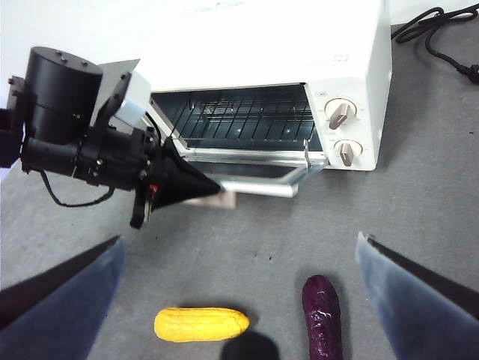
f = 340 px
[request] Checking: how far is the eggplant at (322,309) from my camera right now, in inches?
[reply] Approximately 15.5 in
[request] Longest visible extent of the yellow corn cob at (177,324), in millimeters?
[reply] Approximately 129 mm
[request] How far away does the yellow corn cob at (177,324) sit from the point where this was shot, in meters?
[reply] Approximately 0.444 m
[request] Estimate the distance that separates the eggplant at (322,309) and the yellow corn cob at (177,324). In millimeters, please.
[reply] Approximately 190 mm
